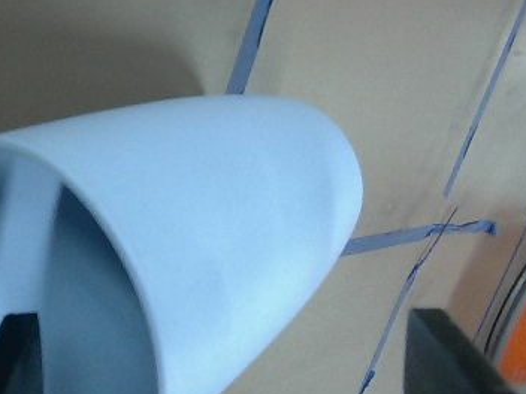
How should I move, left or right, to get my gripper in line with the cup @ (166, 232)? Left
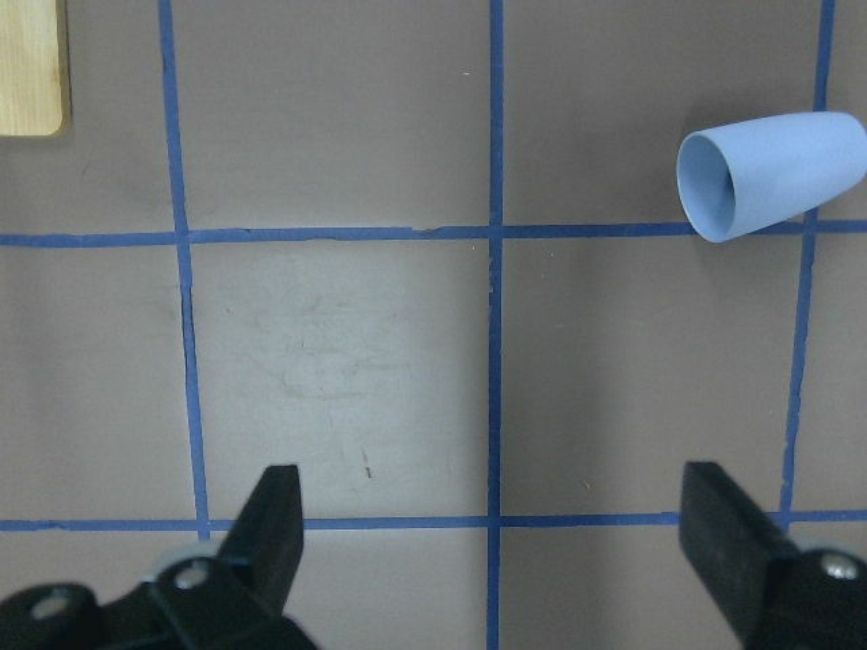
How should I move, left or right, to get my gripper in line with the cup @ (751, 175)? Right
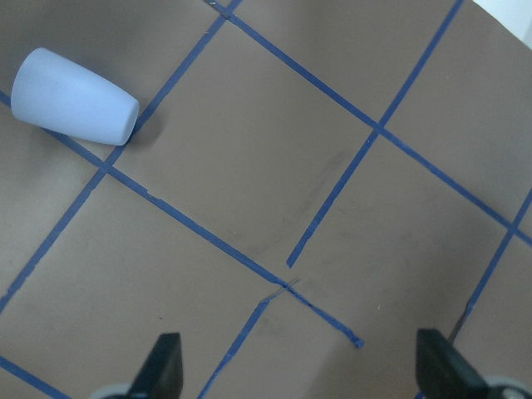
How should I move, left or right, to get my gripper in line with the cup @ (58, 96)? Left
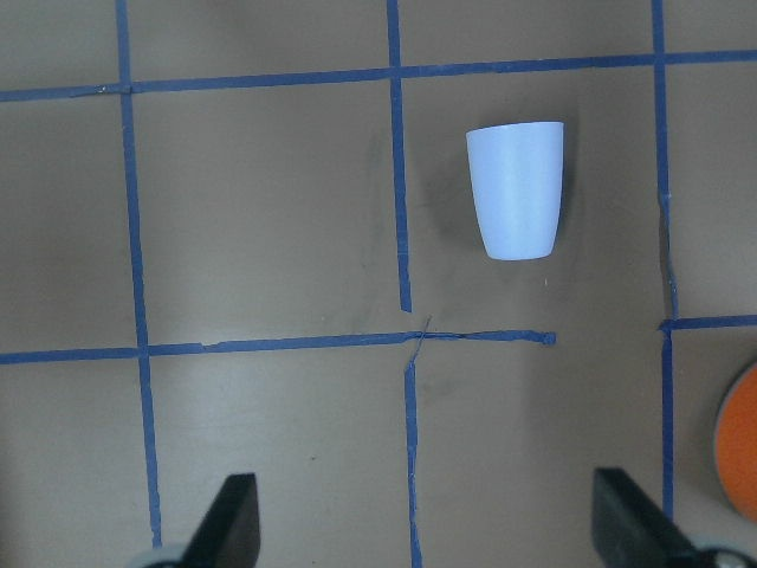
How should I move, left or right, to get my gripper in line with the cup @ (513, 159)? Right
